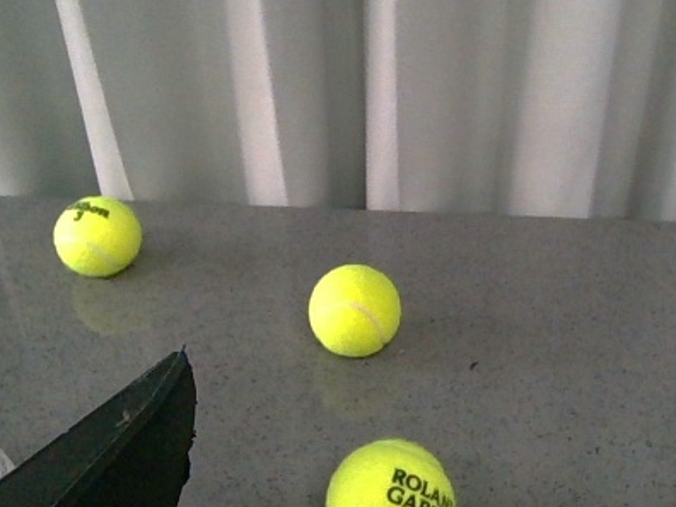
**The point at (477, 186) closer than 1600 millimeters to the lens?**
Yep.

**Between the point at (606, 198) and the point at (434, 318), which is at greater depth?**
The point at (606, 198).

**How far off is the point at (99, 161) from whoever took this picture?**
Approx. 732 millimeters.

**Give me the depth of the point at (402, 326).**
Approx. 555 millimeters.

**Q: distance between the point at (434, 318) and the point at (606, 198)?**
Approx. 280 millimeters.

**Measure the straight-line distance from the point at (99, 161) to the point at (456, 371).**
Approx. 444 millimeters.

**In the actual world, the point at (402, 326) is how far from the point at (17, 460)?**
Approx. 281 millimeters.

